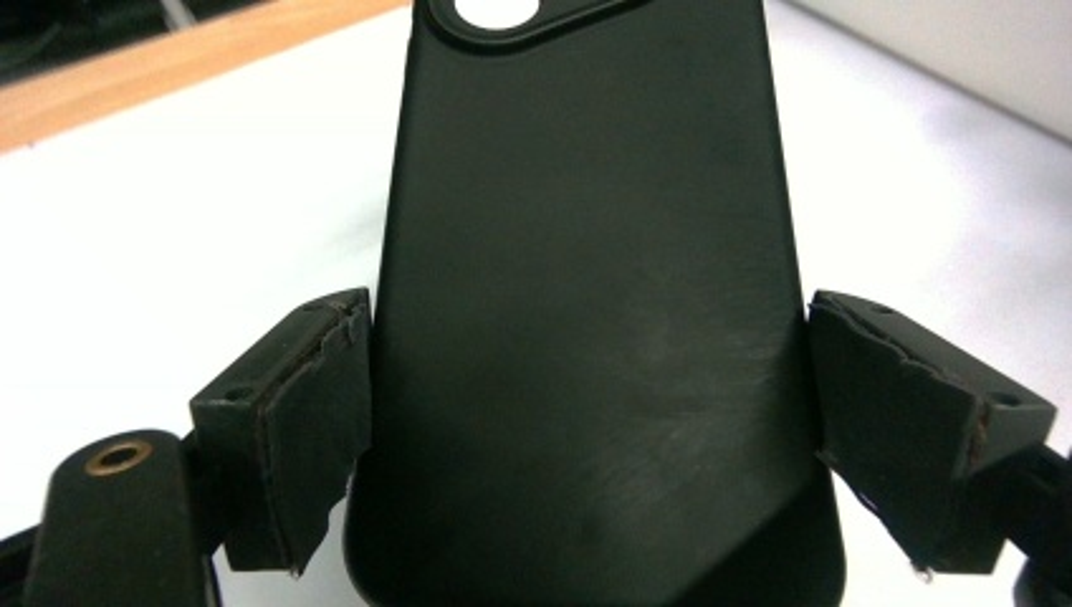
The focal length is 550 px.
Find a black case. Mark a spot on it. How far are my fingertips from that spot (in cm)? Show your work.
Where the fingertips would meet: pixel (582, 341), depth ≈ 11.4 cm
Black case: pixel (590, 471), depth ≈ 8.2 cm
Ahead = object depth - fingertip depth = 8.2 - 11.4 = -3.2 cm
Right of the fingertips ≈ -0.1 cm
Down from the fingertips ≈ 1.8 cm
Straight-line distance = √(ahead² + right² + down²) = √((-3.2)² + (-0.1)² + 1.8²) = 3.7 cm
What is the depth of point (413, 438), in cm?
8.3
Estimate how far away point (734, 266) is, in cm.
9.1
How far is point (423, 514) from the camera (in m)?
0.080
